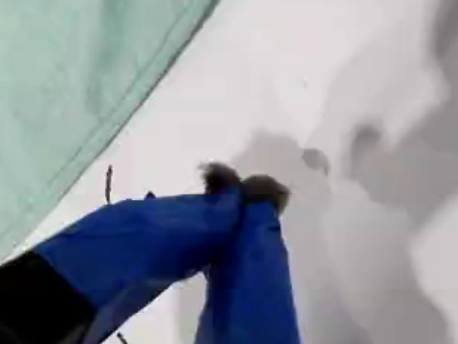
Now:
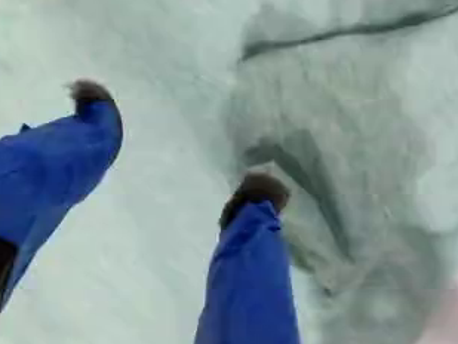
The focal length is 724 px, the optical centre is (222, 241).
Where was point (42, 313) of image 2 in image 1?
out of view
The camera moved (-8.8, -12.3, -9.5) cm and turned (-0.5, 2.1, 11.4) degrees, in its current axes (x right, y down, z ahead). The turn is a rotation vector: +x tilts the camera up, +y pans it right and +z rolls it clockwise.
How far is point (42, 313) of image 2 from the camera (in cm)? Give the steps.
Same point in image 1: out of view, so can't triangulate
Estimated depth ≈ 38.0 cm
